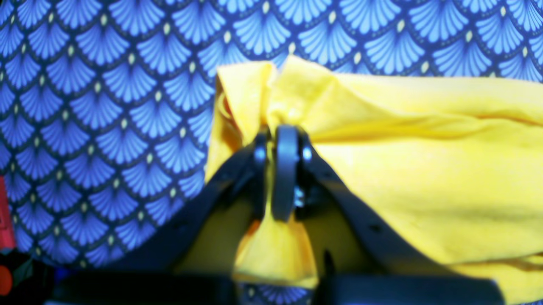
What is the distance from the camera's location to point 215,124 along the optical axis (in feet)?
0.46

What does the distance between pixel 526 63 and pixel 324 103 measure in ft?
0.39

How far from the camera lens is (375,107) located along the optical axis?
0.372 ft

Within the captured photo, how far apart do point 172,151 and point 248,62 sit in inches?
2.84

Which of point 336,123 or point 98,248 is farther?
point 98,248

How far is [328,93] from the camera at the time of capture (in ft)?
0.37

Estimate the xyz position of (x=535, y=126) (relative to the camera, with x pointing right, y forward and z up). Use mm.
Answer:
(134, 116, 15)

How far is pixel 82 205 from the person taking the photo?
15.1 centimetres

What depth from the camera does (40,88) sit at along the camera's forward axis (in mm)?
144

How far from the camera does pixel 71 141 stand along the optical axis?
0.15 meters

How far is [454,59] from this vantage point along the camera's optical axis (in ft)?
0.42

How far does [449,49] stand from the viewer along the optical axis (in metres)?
0.13

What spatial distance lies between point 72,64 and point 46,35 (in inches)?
0.95

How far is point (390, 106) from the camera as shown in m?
0.12

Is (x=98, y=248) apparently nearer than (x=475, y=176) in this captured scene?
No

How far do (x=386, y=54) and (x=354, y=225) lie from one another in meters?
0.11

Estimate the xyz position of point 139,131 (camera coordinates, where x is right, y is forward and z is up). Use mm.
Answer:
(-85, 144, 15)

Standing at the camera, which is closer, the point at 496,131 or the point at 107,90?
the point at 496,131

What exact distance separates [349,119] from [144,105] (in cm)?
12.2

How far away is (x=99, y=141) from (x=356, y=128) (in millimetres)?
156

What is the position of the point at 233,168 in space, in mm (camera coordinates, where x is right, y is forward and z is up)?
(-16, 90, -5)
